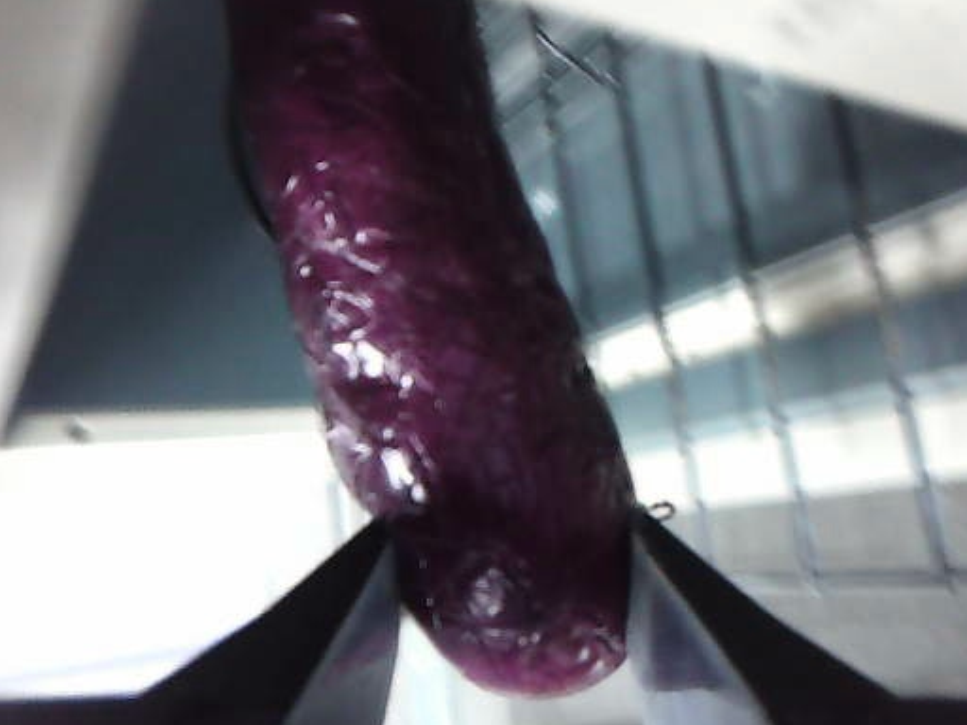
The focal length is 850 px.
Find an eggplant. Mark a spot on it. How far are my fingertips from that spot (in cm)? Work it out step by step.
Where the fingertips would meet: at (520, 533), depth ≈ 13.4 cm
Eggplant: at (452, 410), depth ≈ 10.6 cm
Forward = object depth − fingertip depth = 10.6 − 13.4 = -2.8 cm
Right of the fingertips ≈ -0.9 cm
Down from the fingertips ≈ -2.1 cm
Straight-line distance = √(forward² + right² + down²) = √((-2.8)² + (-0.9)² + (-2.1)²) = 3.6 cm
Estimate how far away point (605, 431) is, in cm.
11.8
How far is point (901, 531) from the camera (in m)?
0.211
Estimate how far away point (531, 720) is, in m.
0.347
